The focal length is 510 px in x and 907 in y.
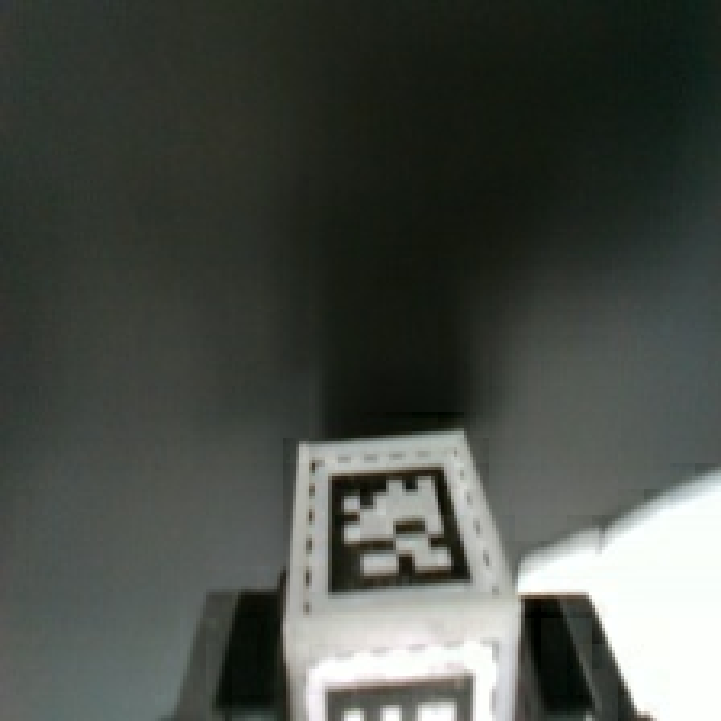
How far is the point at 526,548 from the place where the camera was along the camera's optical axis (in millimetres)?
109

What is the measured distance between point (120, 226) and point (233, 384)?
0.026 metres

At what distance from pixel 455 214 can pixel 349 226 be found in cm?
2.0

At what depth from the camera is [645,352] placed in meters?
0.101

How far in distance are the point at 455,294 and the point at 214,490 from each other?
0.054 metres

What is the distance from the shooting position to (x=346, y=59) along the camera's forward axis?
0.296 feet

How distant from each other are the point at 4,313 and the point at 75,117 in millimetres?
27

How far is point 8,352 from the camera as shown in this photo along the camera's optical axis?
0.100 meters

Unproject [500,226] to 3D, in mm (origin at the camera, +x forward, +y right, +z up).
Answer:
(96, 26, 14)

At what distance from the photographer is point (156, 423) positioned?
10.3 centimetres

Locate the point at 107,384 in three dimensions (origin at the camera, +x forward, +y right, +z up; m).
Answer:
(0.101, -0.051, -0.003)

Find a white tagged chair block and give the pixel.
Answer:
(403, 548)

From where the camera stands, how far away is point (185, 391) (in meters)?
0.101

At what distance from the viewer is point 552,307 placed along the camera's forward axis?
99 mm

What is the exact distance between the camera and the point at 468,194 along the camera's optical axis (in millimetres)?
95
